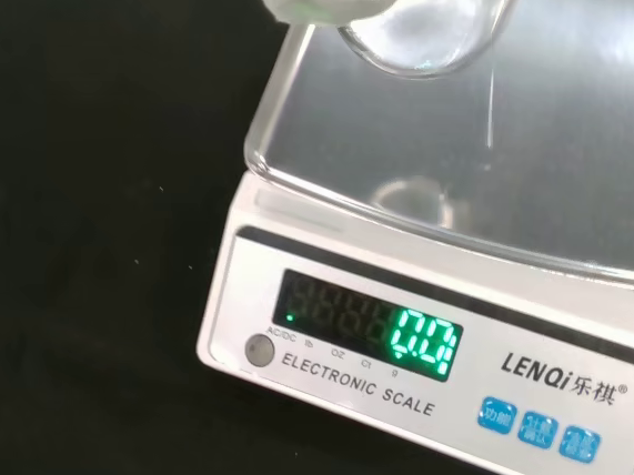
Operator: Based on this photo, what's the distance between the spot at pixel <81, 154> and the spot at pixel <46, 191> (m)?
Robot: About 0.026 m
Operator: Based on this photo, what's the distance between the spot at pixel <541, 1> and the spot at pixel <242, 321> (m)?
Robot: About 0.180 m
Operator: Based on this photo, what's the distance between the spot at pixel <292, 188> and the spot at pixel <359, 179> (m)?
Robot: About 0.026 m
Operator: How far away from the viewer does the spot at pixel <445, 37> sit (m)?
Robot: About 0.275 m
Operator: Checking: how far is the spot at pixel <46, 191> from my camera right now (m)?
Robot: About 0.357 m
